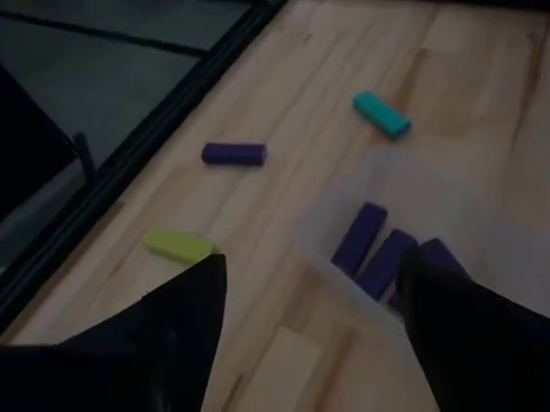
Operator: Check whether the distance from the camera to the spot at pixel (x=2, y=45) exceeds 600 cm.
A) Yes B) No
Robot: B
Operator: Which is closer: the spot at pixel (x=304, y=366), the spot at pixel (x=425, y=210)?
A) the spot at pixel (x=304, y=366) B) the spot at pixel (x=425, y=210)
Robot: A
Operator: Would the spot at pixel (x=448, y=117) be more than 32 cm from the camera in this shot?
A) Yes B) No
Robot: A
